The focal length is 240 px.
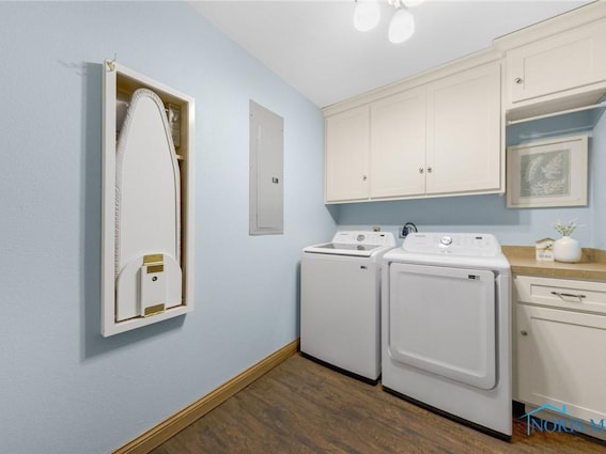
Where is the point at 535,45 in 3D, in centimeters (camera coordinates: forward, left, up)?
(161, -151, 118)

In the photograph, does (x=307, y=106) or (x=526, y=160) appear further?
(x=307, y=106)

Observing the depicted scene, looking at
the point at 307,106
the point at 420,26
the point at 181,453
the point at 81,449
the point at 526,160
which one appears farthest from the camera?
the point at 307,106

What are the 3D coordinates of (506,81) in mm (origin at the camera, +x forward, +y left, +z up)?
(1734, -1416, 1017)

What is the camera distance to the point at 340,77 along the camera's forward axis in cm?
209

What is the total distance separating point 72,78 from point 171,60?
515mm

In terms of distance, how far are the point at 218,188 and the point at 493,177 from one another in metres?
1.96

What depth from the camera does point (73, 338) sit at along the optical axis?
99 cm

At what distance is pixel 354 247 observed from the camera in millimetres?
2332

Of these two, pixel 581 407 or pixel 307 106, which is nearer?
pixel 581 407

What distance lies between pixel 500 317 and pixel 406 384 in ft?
2.43

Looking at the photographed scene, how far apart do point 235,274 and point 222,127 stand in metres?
1.00

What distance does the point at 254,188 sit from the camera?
1.85m

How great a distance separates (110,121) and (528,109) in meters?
2.54

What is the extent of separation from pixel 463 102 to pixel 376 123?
2.21 feet

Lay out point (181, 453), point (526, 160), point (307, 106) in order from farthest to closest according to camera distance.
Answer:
point (307, 106) → point (526, 160) → point (181, 453)

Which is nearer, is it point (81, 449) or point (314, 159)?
point (81, 449)

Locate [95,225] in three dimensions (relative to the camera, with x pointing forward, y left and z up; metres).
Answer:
(1.04, 0.91, 0.00)

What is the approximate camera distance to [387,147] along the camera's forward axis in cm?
225

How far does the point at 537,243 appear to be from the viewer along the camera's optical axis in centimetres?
175

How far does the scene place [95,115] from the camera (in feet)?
3.44

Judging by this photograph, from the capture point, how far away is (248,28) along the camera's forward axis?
1.56m

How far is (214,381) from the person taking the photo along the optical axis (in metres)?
1.55
